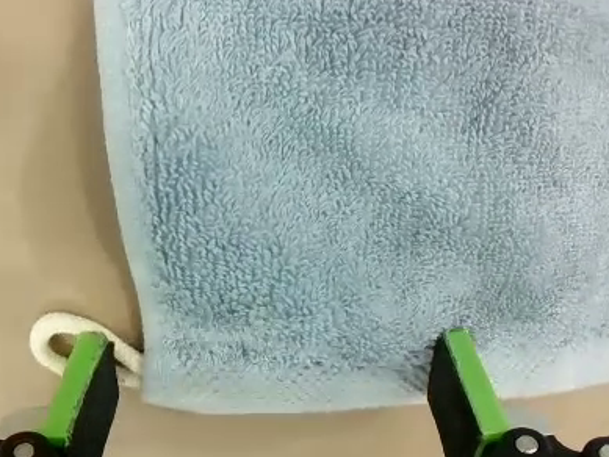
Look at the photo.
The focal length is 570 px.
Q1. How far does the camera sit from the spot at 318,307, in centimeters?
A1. approximately 14.2 centimeters

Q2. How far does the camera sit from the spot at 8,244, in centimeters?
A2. approximately 12.8 centimeters

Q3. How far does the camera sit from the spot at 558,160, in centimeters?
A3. approximately 13.0 centimeters

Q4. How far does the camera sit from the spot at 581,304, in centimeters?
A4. approximately 15.0 centimeters

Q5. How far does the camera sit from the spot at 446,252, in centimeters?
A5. approximately 13.8 centimeters

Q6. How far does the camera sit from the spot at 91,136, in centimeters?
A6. approximately 11.7 centimeters

